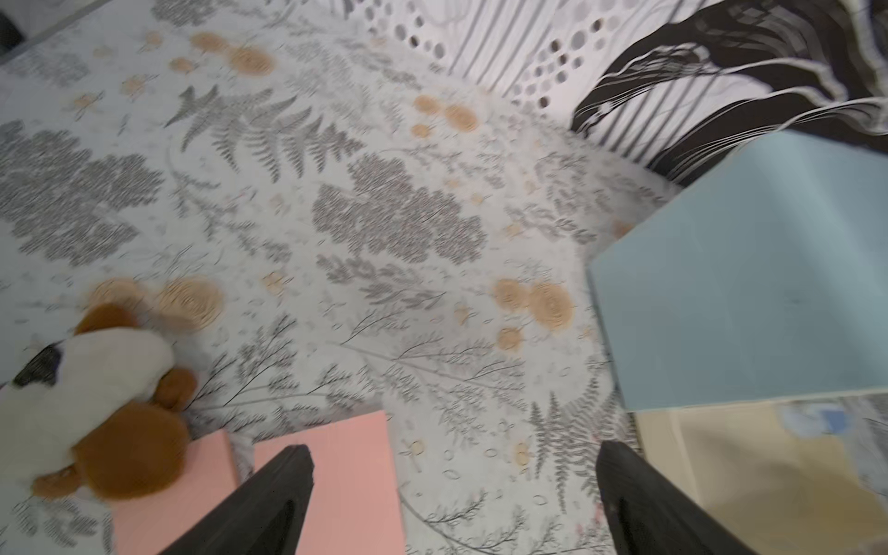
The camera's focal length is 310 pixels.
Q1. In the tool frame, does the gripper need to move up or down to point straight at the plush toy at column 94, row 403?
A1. It's down in the gripper's frame.

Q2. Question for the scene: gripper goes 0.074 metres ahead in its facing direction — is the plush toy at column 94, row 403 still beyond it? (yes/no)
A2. no

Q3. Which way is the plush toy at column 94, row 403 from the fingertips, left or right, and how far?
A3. My estimate is 17.6 centimetres left.

